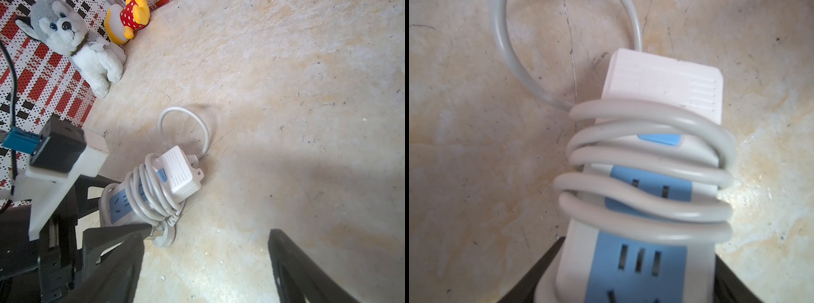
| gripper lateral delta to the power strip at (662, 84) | right 1.5 centimeters |
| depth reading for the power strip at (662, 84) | 7.8 centimeters |
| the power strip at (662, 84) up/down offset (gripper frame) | up 7.8 centimeters |
